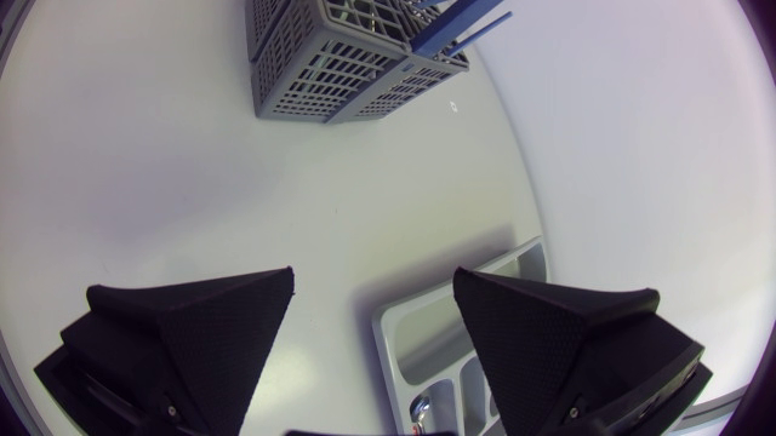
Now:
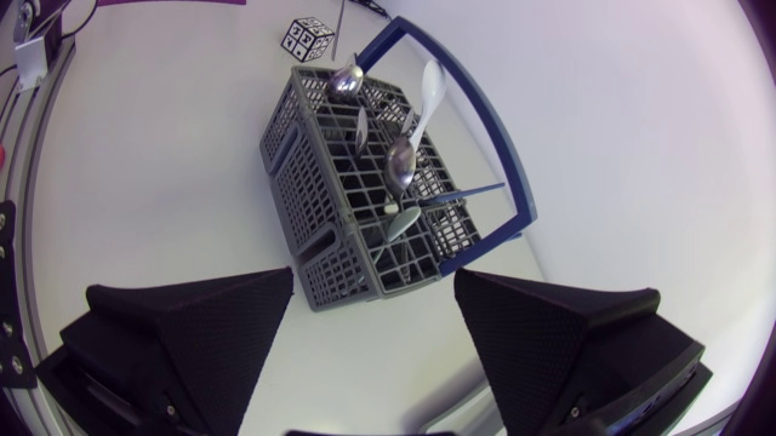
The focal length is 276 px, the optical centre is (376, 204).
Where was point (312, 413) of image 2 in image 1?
[227, 250]
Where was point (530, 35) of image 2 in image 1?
out of view
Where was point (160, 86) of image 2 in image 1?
out of view
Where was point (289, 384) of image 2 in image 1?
[205, 201]
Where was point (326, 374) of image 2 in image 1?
[257, 199]
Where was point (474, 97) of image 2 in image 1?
out of view
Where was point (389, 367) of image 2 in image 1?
[343, 215]
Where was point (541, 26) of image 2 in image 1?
out of view
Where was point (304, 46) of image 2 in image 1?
out of view
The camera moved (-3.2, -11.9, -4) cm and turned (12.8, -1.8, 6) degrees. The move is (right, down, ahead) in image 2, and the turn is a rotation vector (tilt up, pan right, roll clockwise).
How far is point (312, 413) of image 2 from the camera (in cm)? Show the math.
In image 1: (227, 250)
Lens distortion: too large to triangulate
Estimated depth: about 20.1 cm
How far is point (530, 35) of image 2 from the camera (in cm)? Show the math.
In image 1: out of view, so can't triangulate
Estimated depth: about 53.4 cm
